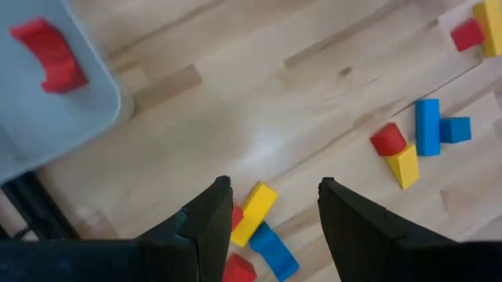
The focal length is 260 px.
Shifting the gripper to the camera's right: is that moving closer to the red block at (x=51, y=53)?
No.

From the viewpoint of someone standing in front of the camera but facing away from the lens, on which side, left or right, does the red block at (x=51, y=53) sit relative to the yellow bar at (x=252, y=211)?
Left.

